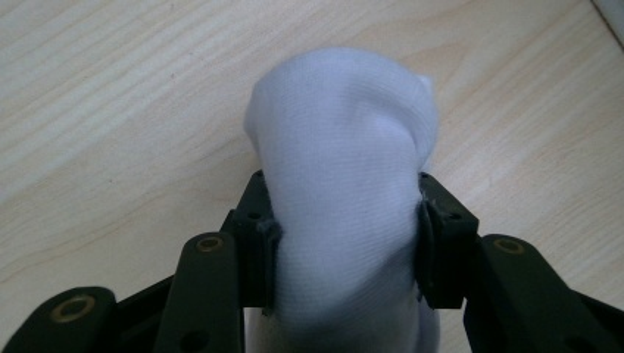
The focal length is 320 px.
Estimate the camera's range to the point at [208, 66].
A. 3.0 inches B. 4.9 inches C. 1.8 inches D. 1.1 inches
B
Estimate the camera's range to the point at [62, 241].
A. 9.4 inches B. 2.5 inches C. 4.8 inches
C
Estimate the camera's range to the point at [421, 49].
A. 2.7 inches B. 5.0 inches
B
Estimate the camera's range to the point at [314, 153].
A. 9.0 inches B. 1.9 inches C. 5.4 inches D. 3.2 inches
D
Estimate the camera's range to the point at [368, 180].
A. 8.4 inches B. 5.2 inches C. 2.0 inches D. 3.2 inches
D
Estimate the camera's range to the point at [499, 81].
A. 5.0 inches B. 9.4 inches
A
